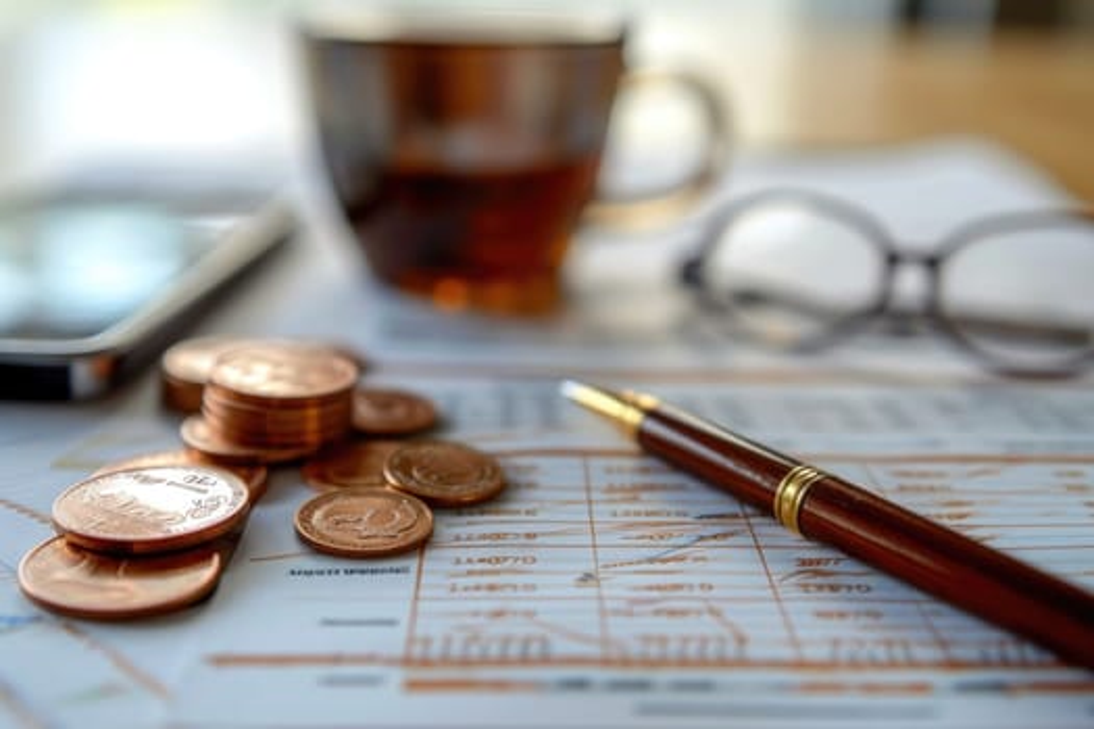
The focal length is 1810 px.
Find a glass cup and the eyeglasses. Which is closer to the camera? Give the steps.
Glass cup: at (476, 142), depth ≈ 45.5 cm
Eyeglasses: at (861, 269), depth ≈ 50.7 cm
Depths: 45.5 < 50.7
Closer to the camera: glass cup
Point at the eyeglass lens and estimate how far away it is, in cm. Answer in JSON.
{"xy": [792, 271], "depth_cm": 50.8}
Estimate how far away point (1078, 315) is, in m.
0.470
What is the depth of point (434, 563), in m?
0.337
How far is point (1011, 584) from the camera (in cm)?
31.5
